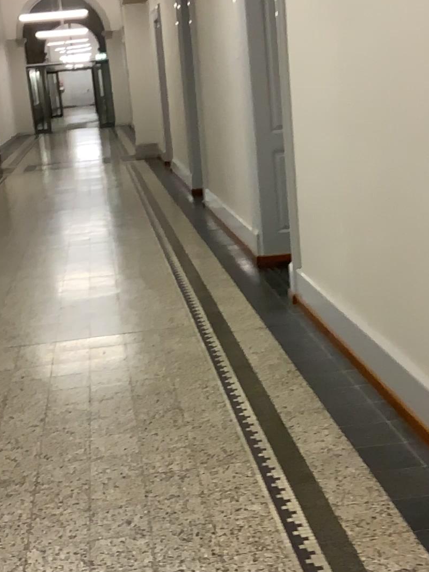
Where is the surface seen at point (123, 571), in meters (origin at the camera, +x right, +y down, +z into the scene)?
(-0.27, 0.85, 2.59)

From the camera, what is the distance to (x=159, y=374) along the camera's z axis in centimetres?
416

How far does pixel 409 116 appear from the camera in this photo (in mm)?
3242

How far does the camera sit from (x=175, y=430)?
3547 millimetres

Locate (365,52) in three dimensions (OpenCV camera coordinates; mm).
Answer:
(645, -1002, 3656)

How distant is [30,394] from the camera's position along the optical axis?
4.03 meters

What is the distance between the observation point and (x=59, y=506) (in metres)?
2.99

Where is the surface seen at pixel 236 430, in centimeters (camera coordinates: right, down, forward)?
(9, 58, 351)

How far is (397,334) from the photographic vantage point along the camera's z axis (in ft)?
12.1

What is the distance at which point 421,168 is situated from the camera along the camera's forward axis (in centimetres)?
318

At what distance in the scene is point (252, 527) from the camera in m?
2.78

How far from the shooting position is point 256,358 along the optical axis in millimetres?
4249
